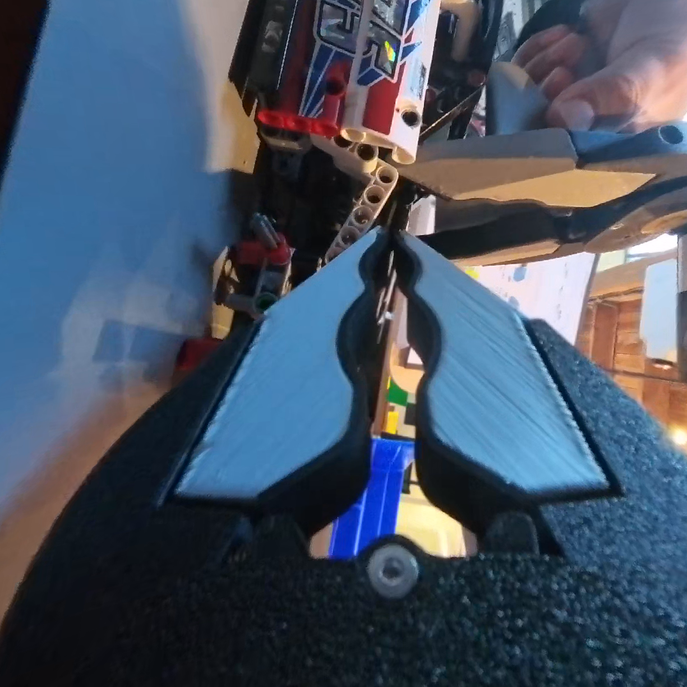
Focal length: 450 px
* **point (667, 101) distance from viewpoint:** 159 millimeters.
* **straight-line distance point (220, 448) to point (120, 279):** 45 millimeters.
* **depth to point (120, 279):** 97 millimeters.
